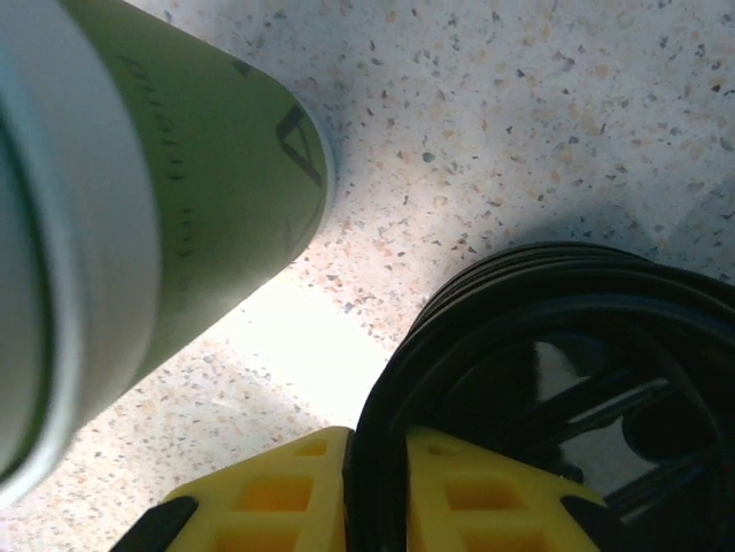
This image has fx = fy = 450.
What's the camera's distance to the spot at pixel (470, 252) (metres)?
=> approx. 0.14 metres
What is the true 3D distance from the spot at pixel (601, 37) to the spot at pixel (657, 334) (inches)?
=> approx. 3 inches
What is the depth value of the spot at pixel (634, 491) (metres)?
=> approx. 0.10 metres
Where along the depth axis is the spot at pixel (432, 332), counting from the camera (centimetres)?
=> approx. 8 centimetres
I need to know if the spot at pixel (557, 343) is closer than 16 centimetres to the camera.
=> yes
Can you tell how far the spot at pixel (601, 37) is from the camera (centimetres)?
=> approx. 11 centimetres
